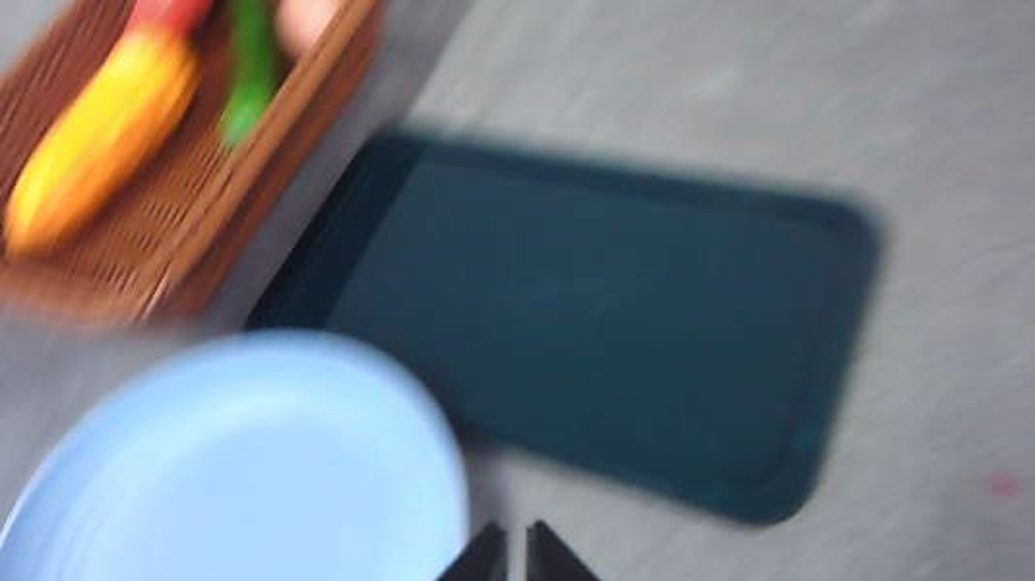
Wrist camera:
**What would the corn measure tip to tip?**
16.0 cm, roughly.

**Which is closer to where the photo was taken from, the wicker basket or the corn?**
Should be the wicker basket.

